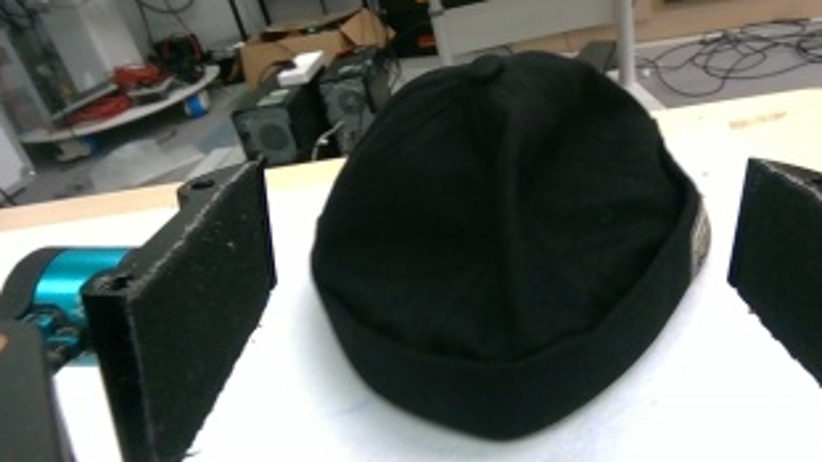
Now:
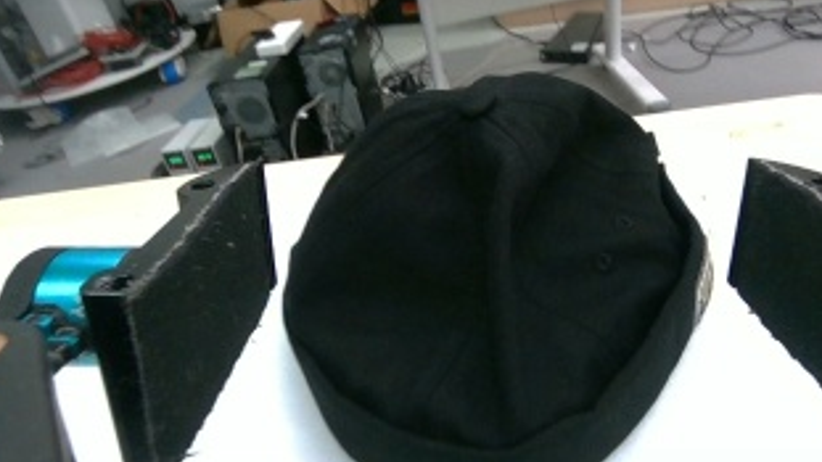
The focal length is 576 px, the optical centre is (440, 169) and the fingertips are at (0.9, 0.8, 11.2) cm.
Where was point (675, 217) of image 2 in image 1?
[672, 178]
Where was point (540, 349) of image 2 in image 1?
[545, 284]
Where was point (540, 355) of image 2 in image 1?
[545, 288]
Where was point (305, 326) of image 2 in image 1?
[331, 274]
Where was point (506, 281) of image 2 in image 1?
[513, 218]
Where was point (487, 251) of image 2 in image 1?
[496, 193]
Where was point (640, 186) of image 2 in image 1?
[640, 151]
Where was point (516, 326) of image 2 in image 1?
[523, 258]
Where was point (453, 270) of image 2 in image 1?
[466, 217]
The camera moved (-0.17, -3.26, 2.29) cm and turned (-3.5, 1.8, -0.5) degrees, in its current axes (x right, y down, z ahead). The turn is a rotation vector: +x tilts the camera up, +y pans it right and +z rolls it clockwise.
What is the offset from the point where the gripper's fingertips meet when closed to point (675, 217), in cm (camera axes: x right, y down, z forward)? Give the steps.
Same point in image 1: (672, 178)
Lens distortion: small
Without the rotation = (672, 178) rotated by (3.5, -1.8, 0.5) degrees = (651, 145)
Parallax in y = 145 - 217 = -72 px
Pixels from centre = 145 - 169 = -24 px
Depth = (focal length * move down - pixels from centre * move ahead) / parallax = (576 * (-3.26) - (-24) * 2.29) / (-72) = (-1877.76 - (-54.96)) / (-72) = -1822.8 / (-72) = 25.3 cm
Right of the camera = (x - centre x) * depth / focal length = (675 - 440) * 25.3 / 576 = 10.3 cm
Down from the camera = (y - centre y) * depth / focal length = (217 - 169) * 25.3 / 576 = 2.1 cm
From the fingertips = (right, down, depth) - fingertips = (10.3, 2.1, 25.3) - (0.9, 0.8, 11.2) = (9.4, 1.3, 14.1) cm
Is that point where the fingertips would close? no
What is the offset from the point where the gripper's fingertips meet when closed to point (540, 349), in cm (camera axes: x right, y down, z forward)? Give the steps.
Same point in image 1: (545, 284)
Lens distortion: small
Without the rotation = (545, 284) rotated by (3.5, -1.8, 0.5) degrees = (525, 248)
Parallax in y = 248 - 349 = -101 px
Pixels from centre = 248 - 169 = 79 px
Depth = (focal length * move down - pixels from centre * move ahead) / parallax = (576 * (-3.26) - 79 * 2.29) / (-101) = (-1877.76 - 180.91) / (-101) = -2058.67 / (-101) = 20.4 cm
Right of the camera = (x - centre x) * depth / focal length = (540 - 440) * 20.4 / 576 = 3.5 cm
Down from the camera = (y - centre y) * depth / focal length = (349 - 169) * 20.4 / 576 = 6.4 cm
From the fingertips = (right, down, depth) - fingertips = (3.5, 6.4, 20.4) - (0.9, 0.8, 11.2) = (2.6, 5.6, 9.2) cm
Is that point where the fingertips would close? no
